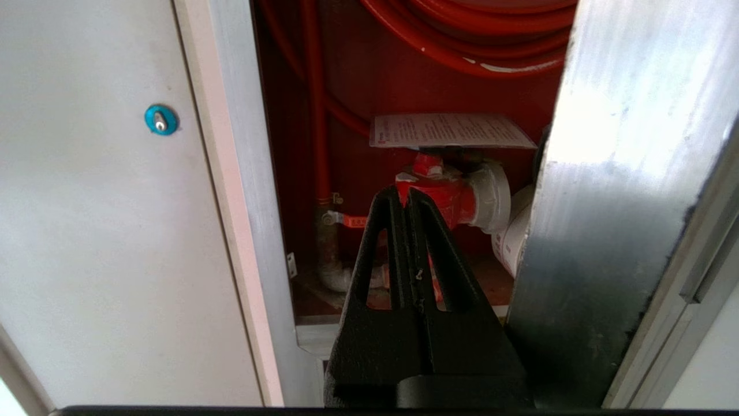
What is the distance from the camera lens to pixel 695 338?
1.922 ft

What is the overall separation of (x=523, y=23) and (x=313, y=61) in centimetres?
24.5

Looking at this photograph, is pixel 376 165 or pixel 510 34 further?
pixel 376 165

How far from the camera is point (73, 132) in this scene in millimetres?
608

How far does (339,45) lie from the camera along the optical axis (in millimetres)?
519

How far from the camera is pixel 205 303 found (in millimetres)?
793

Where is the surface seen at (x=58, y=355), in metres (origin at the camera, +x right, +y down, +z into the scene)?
(-0.700, 0.326, 0.821)

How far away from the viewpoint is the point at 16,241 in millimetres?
690

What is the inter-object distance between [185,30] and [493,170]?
49.5 cm

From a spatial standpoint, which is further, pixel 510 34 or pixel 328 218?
pixel 328 218

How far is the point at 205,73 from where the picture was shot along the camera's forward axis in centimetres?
57.1

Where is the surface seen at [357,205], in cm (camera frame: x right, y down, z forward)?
(-2.5, -0.5, 58.9)

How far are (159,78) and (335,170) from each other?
1.021 ft

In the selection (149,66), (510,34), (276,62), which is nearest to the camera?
(510,34)

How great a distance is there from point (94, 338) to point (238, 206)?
0.492 metres

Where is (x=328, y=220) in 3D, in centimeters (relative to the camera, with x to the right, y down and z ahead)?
(-6.6, 1.7, 54.7)

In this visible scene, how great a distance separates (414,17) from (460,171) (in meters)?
0.215

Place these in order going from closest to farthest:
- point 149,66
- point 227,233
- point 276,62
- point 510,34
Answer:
point 510,34 < point 276,62 < point 149,66 < point 227,233

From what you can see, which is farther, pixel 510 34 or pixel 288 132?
pixel 288 132

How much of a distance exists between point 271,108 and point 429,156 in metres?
0.232

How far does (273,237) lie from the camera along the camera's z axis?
47.2 centimetres

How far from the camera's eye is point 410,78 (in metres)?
0.546

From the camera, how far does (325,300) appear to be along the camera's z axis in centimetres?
61.2
